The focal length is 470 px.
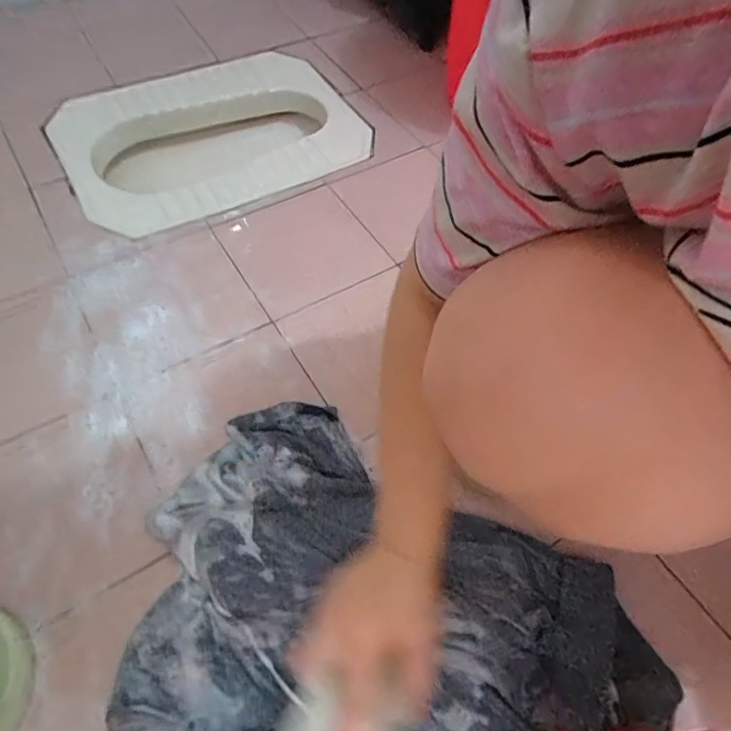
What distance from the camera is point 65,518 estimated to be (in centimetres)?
47.4

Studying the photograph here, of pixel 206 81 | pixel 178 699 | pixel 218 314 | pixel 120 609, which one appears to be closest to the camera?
pixel 178 699

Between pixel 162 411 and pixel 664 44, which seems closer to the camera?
pixel 664 44

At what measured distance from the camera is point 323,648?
35.7 centimetres

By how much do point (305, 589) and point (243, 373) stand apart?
0.255 m

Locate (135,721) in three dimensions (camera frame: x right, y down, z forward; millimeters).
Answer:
(-190, 295, 389)

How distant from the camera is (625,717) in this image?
0.381 m

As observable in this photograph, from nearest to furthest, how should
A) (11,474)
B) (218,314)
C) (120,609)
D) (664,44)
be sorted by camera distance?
(664,44), (120,609), (11,474), (218,314)

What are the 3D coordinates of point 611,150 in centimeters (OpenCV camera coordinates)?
(9.4, -8.2, 17.9)

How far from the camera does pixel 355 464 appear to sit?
511 mm

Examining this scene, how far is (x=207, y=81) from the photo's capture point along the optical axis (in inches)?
33.17

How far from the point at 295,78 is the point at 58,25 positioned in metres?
0.392

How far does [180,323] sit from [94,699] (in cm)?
39.2

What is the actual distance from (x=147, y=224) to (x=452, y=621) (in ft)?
2.070

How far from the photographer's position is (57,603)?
0.434m

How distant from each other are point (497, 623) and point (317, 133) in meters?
0.773

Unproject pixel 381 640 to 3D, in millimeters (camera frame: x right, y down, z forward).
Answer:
(12, 207, 355)

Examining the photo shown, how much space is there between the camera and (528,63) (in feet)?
0.590

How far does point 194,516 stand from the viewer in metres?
0.469

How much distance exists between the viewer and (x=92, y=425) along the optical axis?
524 mm

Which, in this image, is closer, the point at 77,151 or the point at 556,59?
the point at 556,59

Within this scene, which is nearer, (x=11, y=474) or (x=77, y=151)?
(x=11, y=474)

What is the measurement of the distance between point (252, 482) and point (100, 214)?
17.63 inches
